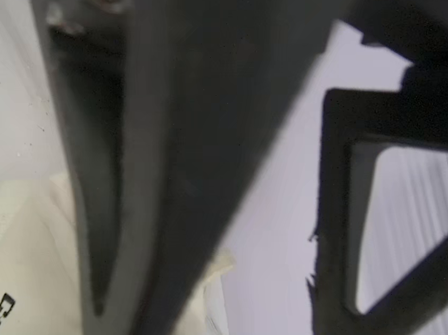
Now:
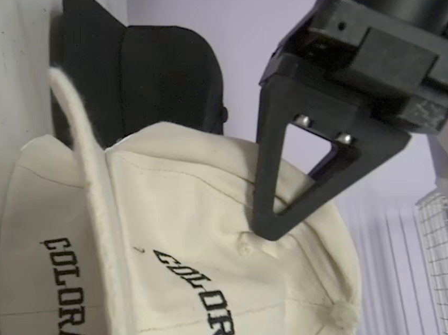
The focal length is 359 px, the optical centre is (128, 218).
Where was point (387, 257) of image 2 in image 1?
[447, 195]
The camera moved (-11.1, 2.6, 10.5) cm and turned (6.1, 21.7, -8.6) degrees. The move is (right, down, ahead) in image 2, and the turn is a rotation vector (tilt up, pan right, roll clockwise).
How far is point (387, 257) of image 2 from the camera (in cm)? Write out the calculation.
Match in image 1: (447, 195)
Lens distortion: small
Corrected for the turn = (447, 195) rotated by (-6.1, -21.7, 8.6) degrees = (257, 264)
Disparity in x = 257 − 387 = -130 px
Pixels from centre = 257 − 128 = 129 px
Depth = (focal length × move right − pixels from centre × move ahead) / disparity = (359 × (-11.1) − 129 × 10.5) / (-130) = (-3984.9 − 1354.5) / (-130) = -5339.4 / (-130) = 41.1 cm
